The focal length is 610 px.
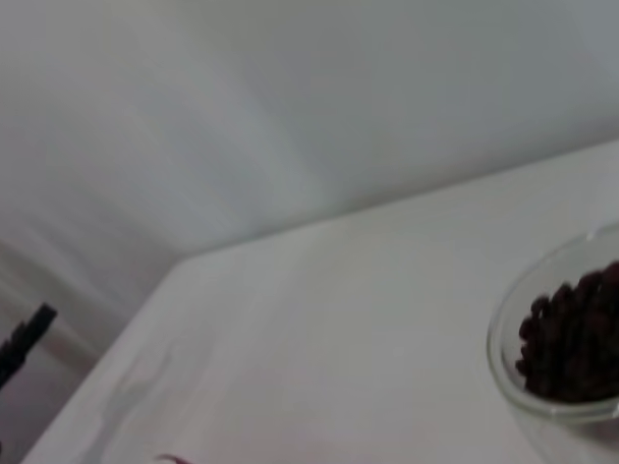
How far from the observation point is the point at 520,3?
37.2 cm

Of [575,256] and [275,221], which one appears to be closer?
[575,256]

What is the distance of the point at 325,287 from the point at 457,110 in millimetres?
179

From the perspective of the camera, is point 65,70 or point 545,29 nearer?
point 545,29

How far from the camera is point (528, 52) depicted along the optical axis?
0.39m

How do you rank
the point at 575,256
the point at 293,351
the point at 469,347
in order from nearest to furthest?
1. the point at 575,256
2. the point at 469,347
3. the point at 293,351

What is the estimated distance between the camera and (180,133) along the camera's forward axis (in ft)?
2.08

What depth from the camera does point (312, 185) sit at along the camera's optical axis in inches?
23.73

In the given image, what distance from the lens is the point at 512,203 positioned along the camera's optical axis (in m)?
0.41

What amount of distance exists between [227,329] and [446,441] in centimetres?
32.9

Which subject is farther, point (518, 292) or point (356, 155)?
point (356, 155)

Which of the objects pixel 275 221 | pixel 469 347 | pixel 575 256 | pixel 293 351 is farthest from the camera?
pixel 275 221

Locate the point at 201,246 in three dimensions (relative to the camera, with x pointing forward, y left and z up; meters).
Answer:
(0.811, 0.143, -0.019)

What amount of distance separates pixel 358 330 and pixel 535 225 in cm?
13.9

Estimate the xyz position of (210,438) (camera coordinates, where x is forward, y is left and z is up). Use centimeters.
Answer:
(48.0, 7.7, -15.9)

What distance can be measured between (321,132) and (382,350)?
21.7 centimetres

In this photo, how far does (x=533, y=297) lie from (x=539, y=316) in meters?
0.01

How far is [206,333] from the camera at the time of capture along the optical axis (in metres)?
0.64

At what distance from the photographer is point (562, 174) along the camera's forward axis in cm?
39.8

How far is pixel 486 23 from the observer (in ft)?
1.29

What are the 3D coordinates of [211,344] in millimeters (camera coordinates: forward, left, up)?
(604, 96, -110)

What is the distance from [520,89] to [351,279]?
191mm

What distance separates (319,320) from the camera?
488 mm
